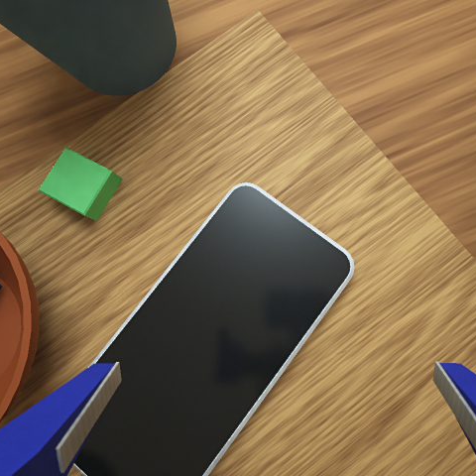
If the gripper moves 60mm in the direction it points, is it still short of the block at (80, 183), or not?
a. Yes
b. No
a. Yes
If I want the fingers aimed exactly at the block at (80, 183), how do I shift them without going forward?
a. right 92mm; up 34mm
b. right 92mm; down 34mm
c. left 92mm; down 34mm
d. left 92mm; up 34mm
d. left 92mm; up 34mm
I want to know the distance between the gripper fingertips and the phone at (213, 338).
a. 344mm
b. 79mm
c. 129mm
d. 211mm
b. 79mm
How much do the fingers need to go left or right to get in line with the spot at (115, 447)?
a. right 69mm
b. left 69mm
b. left 69mm
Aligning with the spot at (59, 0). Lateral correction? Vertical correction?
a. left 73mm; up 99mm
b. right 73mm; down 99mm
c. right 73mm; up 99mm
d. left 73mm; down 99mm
a. left 73mm; up 99mm
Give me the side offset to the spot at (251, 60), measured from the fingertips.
Left 14mm.
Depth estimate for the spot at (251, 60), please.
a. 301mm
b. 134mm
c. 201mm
c. 201mm
